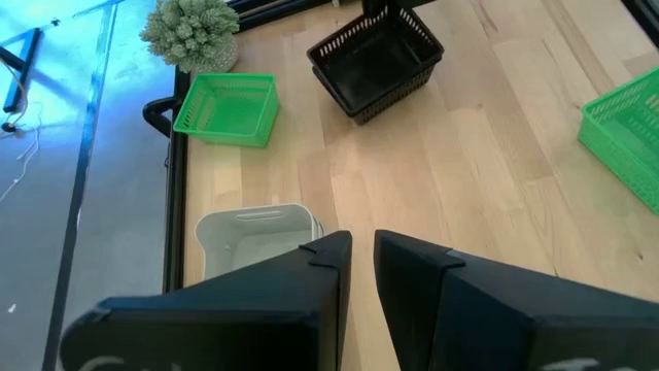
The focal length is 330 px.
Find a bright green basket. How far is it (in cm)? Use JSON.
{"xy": [228, 113], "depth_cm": 60.3}
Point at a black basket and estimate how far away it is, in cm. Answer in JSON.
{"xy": [376, 58], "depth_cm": 55.8}
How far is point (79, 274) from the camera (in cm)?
143.7
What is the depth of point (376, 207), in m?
0.471
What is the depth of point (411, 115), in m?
0.514
